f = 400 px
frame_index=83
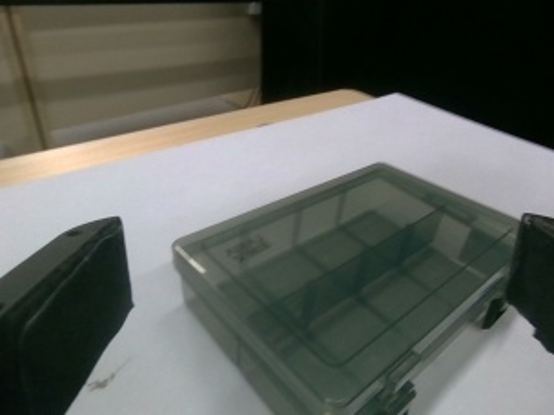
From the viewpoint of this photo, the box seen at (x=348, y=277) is 252 millimeters away.
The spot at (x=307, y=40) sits 1391 millimeters from the camera.
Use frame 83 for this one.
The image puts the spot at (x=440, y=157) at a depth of 466 millimeters.
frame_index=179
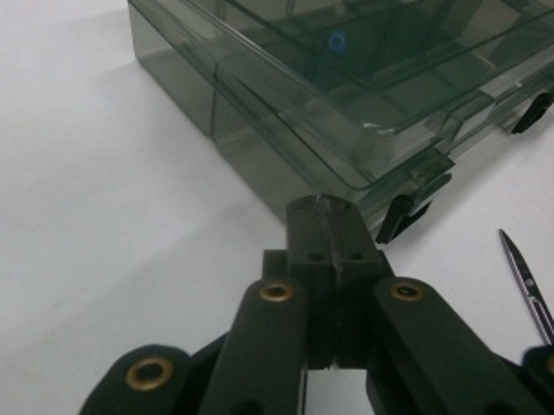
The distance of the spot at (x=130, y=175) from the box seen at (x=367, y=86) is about 127 millimeters.
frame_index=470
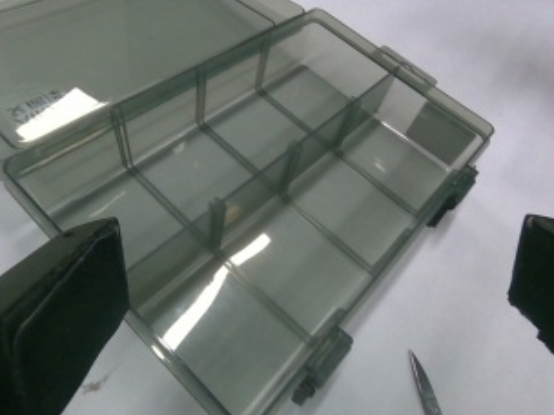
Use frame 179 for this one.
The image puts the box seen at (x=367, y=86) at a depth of 204 millimeters.
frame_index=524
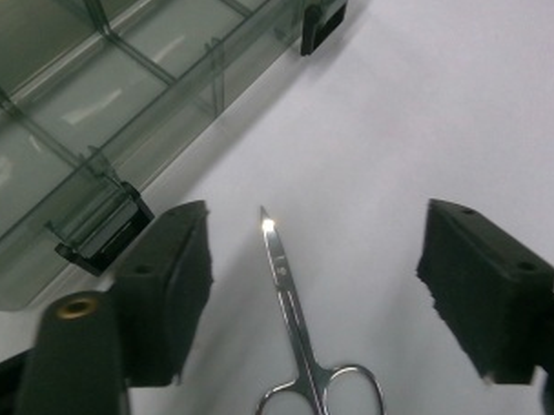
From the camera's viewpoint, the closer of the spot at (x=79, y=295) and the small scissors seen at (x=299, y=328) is the spot at (x=79, y=295).
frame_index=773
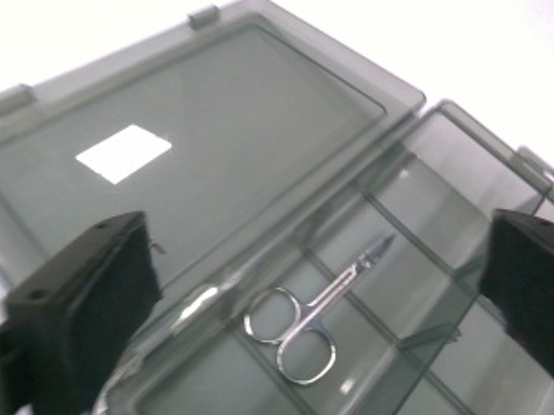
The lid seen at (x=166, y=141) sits 202 millimeters from the camera.
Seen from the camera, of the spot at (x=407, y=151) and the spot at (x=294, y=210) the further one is the spot at (x=407, y=151).
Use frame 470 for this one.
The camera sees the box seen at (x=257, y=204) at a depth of 196 millimeters.
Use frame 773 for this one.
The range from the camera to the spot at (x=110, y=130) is 198 millimeters.
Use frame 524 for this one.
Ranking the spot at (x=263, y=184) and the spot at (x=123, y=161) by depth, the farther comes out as the spot at (x=263, y=184).
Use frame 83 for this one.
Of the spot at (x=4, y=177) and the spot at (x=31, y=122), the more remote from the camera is the spot at (x=31, y=122).
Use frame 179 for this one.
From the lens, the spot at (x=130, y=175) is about 146 millimeters away.
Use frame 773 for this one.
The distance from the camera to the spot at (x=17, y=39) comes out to 213 millimeters.
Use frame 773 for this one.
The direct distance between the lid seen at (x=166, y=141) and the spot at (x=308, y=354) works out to 123 millimeters.
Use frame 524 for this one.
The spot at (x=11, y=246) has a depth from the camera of 94 millimeters.
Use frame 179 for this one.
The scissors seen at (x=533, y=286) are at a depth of 152 millimeters.
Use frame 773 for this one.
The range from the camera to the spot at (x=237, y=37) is 247 millimeters.
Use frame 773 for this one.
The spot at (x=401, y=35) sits 280 millimeters from the camera.
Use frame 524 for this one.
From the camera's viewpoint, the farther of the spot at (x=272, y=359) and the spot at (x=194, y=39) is the spot at (x=194, y=39).
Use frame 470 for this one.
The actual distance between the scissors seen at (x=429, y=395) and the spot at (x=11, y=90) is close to 261 millimeters.
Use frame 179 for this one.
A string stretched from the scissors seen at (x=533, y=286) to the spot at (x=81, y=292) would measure 162 millimeters.
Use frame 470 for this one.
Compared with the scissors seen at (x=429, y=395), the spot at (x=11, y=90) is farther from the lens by 43 millimeters.
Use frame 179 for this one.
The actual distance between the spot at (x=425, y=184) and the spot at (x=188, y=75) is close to 93 millimeters.
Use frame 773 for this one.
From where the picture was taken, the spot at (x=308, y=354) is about 166 millimeters away.
